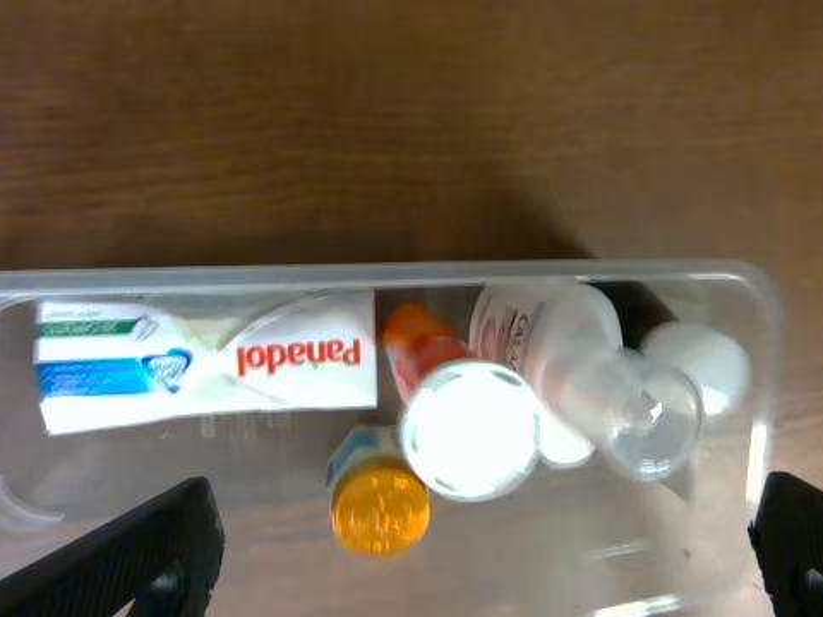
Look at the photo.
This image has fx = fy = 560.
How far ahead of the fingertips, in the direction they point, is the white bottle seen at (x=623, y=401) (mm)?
Approx. 52 mm
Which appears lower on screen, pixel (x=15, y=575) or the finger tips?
Pixel (x=15, y=575)
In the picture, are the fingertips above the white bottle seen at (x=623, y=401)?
No
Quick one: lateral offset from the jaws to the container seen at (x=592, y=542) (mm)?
57 mm right
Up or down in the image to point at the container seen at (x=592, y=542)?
Down
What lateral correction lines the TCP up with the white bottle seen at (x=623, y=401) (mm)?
35 mm right
